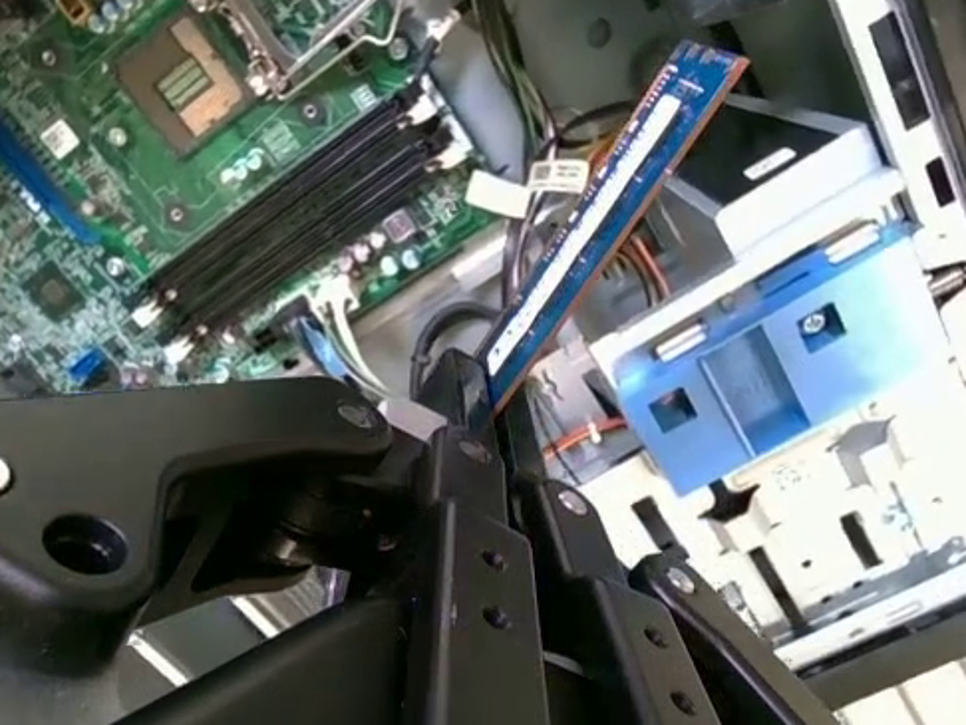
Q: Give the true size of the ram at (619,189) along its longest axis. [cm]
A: About 6.9 centimeters.
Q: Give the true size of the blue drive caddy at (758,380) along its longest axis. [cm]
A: About 8.2 centimeters.
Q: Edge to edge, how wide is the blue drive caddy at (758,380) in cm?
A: Approximately 4.3 centimeters.
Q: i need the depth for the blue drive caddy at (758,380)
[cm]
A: Depth: 21.8 centimeters.
